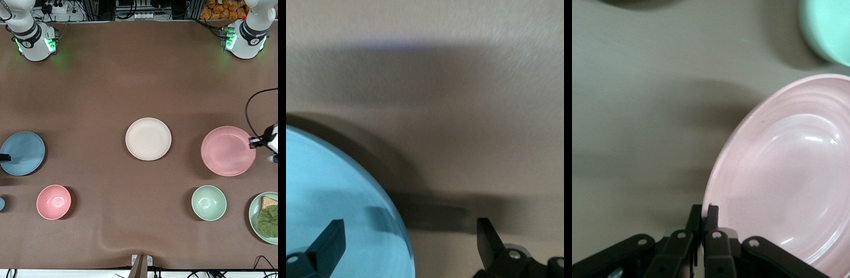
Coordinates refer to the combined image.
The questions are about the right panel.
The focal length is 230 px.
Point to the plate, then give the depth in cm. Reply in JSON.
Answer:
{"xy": [809, 174], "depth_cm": 20.9}

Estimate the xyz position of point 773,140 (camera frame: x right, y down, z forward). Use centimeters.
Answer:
(5.4, 0.1, 19.2)

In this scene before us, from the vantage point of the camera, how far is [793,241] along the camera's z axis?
216 millimetres

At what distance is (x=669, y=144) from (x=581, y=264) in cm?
19.0

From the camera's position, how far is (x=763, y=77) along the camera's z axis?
276mm

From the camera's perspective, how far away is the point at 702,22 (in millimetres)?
254

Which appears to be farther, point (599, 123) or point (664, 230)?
point (664, 230)

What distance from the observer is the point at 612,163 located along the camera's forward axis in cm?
27.5

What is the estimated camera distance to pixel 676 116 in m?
0.273

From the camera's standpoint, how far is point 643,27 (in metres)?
0.248

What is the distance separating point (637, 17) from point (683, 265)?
0.815 ft

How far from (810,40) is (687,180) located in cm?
22.6

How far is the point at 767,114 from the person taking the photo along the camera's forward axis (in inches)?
6.87

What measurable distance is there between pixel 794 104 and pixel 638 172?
0.655 ft

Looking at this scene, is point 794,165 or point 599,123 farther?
point 599,123

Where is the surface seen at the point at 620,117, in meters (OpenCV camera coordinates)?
(-0.105, -0.025, 0.265)

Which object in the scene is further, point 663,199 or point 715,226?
point 663,199

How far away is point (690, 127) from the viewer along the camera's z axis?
10.95 inches
